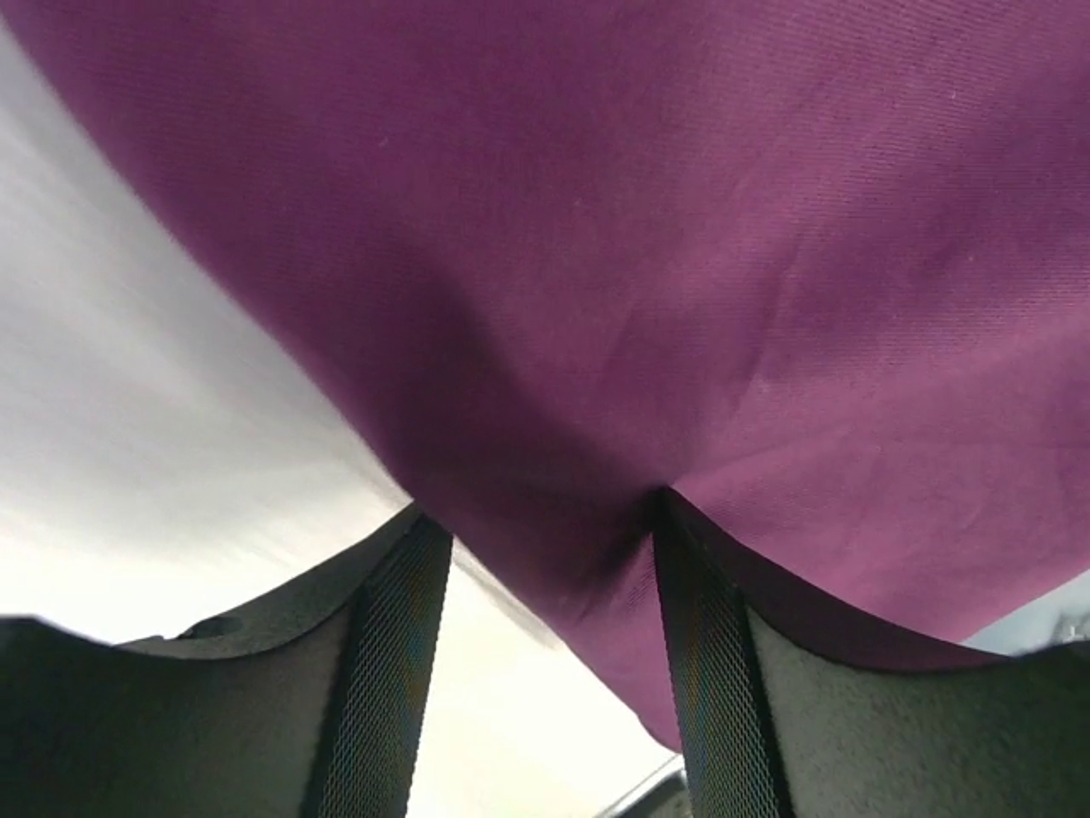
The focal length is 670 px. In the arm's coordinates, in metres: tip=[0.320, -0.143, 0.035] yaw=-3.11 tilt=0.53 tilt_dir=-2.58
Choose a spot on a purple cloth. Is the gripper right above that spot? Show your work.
Purple cloth: pixel (746, 254)
Spot straight below the gripper: (551, 505)
Offset right in the image: about 0.034 m
Offset up in the image: about 0.057 m
Image right, in the arm's axes = (cos(yaw), sin(yaw)) = (cos(-3.11), sin(-3.11)) = (-1.000, -0.032)
Image up, in the arm's axes = (-sin(yaw), cos(yaw)) = (0.032, -1.000)
Move = offset right * image right + offset up * image up = 0.034 * (-1.000, -0.032) + 0.057 * (0.032, -1.000) = (-0.032, -0.058) m
Goal = tip + move = (0.320, -0.143) + (-0.032, -0.058) = (0.288, -0.201) m
Distance to move = sqrt((-0.032)^2 + (-0.058)^2) = 0.066 m
Lined up (within 0.02 m)? 0.066 >= 0.02, so no
